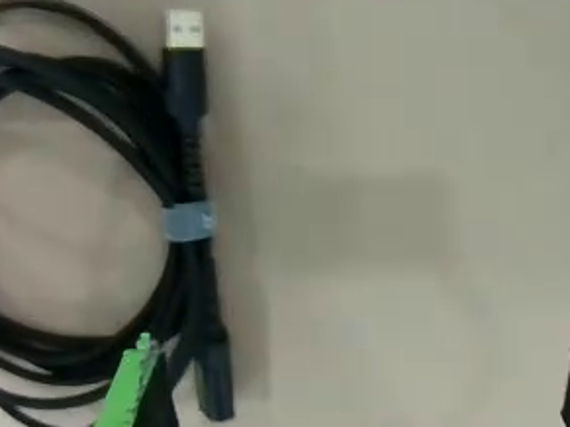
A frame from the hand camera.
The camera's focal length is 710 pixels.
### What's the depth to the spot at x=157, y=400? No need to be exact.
0.14m.

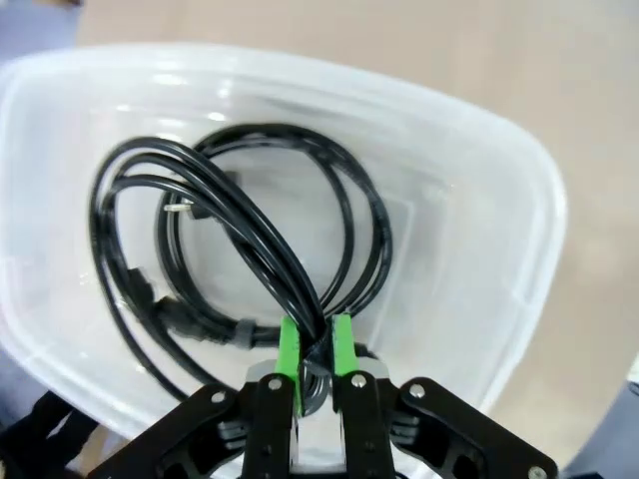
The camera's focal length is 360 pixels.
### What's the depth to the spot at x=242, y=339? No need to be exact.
0.24m.

